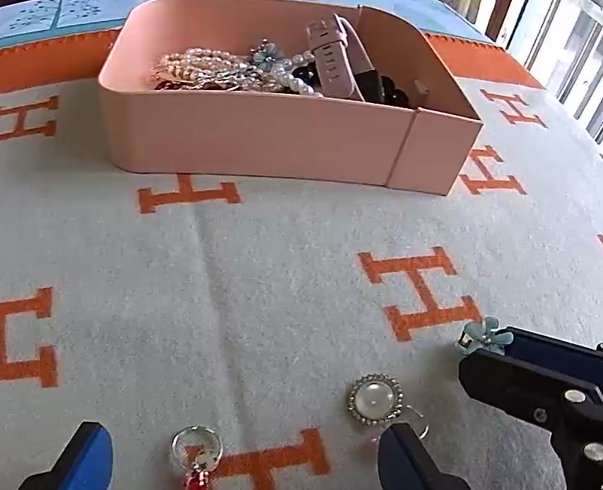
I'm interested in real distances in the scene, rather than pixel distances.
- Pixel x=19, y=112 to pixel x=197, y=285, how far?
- From pixel x=19, y=112 to pixel x=197, y=285 it is 0.170 m.
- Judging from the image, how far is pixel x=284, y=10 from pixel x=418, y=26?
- Measured point to point, pixel x=284, y=10 and pixel x=418, y=26 are 0.193 m apart.
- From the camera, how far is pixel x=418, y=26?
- Measured from the camera, pixel x=418, y=26 is 0.408 m away.
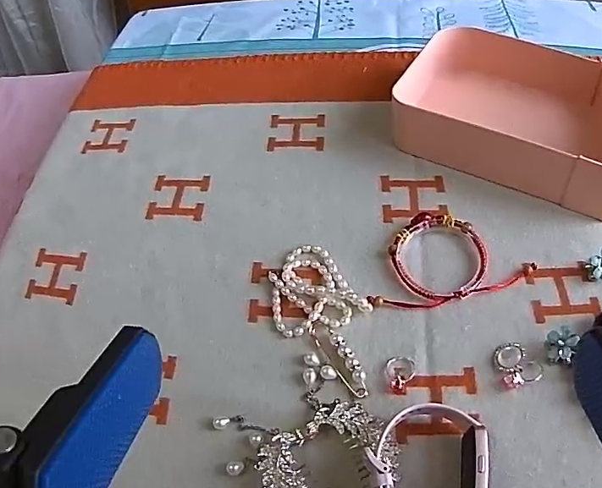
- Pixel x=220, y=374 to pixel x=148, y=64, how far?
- From pixel x=220, y=374 to pixel x=148, y=64 it is 0.346 m.
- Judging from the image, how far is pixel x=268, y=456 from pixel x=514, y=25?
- Measured point to point, pixel x=268, y=456 and pixel x=514, y=25 are 0.471 m apart.
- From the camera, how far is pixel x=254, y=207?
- Measured from the camera, pixel x=254, y=207 is 0.367 m away.
